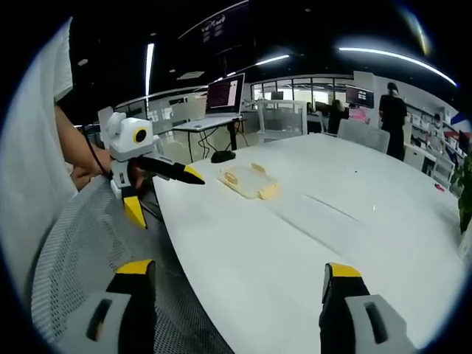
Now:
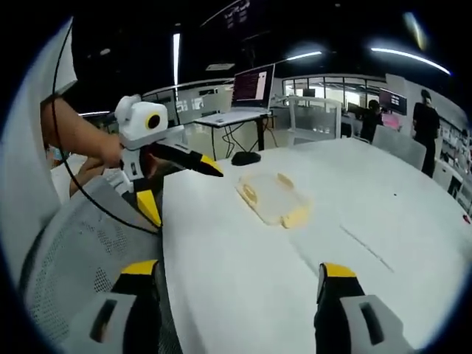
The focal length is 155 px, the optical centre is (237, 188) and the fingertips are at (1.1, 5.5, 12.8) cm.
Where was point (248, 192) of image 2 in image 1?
[229, 177]
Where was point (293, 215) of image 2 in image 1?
[267, 190]
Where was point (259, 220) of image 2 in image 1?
[240, 196]
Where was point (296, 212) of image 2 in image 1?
[269, 188]
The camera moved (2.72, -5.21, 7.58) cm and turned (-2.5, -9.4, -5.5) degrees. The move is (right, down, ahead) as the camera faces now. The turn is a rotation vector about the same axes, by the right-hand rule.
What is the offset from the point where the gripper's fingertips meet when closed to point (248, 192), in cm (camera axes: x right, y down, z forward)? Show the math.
Same point in image 1: (229, 177)
Lens distortion: small
With the camera's turn undone = (229, 177) rotated by (2.5, 9.4, 5.5) degrees = (256, 171)
Shift in y = 171 - 192 = -21 px
Pixels from centre = 171 - 188 = -17 px
Depth = (focal length × move down - pixels from centre × move ahead) / shift = (155 × (-5.21) - (-17) × 7.58) / (-21) = (-807.55 - (-128.86)) / (-21) = -678.69 / (-21) = 32.3 cm
Right of the camera = (x - centre x) × depth / focal length = (248 - 237) × 32.3 / 155 = 2.3 cm
Down from the camera = (y - centre y) × depth / focal length = (192 - 188) × 32.3 / 155 = 0.8 cm
Offset = (right, down, depth) - fingertips = (2.3, 0.8, 32.3) - (1.1, 5.5, 12.8) = (1.2, -4.7, 19.5) cm
Between the fingers? no
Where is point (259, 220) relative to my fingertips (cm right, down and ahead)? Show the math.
Same point in image 1: (240, 196)
Lens distortion: small
With the camera's turn undone = (240, 196) rotated by (2.5, 9.4, 5.5) degrees = (265, 191)
Shift in y = 191 - 220 = -29 px
Pixels from centre = 191 - 188 = 3 px
Depth = (focal length × move down - pixels from centre × move ahead) / shift = (155 × (-5.21) - 3 × 7.58) / (-29) = (-807.55 - 22.74) / (-29) = -830.29 / (-29) = 28.6 cm
Right of the camera ≈ 4.3 cm
Down from the camera ≈ 6.0 cm
Offset = (right, down, depth) - fingertips = (4.3, 6.0, 28.6) - (1.1, 5.5, 12.8) = (3.2, 0.5, 15.8) cm
Between the fingers? no
